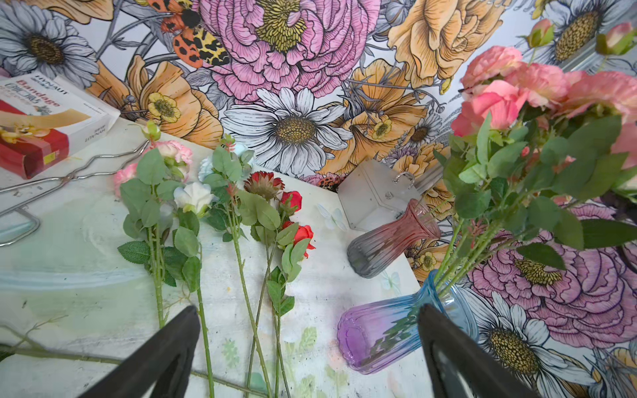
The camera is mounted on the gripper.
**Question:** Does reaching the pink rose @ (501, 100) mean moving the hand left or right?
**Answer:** right

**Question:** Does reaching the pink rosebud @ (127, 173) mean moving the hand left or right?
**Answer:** left

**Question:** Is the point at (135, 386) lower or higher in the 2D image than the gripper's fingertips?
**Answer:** lower

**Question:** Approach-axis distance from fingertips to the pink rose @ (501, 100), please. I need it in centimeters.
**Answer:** about 23.3 centimeters

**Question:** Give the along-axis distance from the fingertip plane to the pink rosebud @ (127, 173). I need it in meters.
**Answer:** about 0.242 meters

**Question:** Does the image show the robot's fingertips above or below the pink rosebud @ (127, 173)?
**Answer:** below

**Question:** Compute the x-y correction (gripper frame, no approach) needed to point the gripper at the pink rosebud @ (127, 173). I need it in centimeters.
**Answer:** 27.0 centimeters to the left, then 3.6 centimeters down

